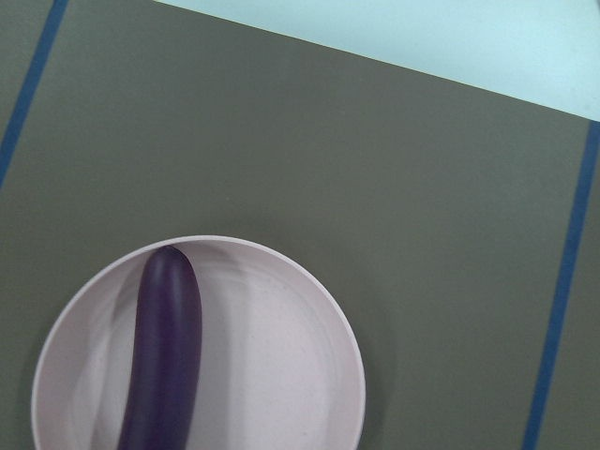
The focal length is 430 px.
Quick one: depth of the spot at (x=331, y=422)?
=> roughly 27.7 cm
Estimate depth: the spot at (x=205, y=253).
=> roughly 27.7 cm
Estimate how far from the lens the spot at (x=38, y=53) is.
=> roughly 30.5 cm
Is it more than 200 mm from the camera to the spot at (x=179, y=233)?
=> yes
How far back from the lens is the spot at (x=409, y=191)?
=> roughly 30.8 cm
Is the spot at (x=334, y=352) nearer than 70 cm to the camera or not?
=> yes
